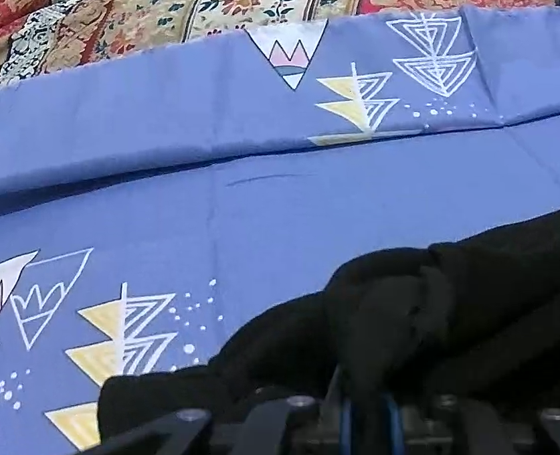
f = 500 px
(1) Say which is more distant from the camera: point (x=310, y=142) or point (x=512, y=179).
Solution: That would be point (x=310, y=142).
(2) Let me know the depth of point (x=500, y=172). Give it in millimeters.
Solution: Roughly 361 mm from the viewpoint.
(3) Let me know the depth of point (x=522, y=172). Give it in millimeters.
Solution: Maybe 356 mm.
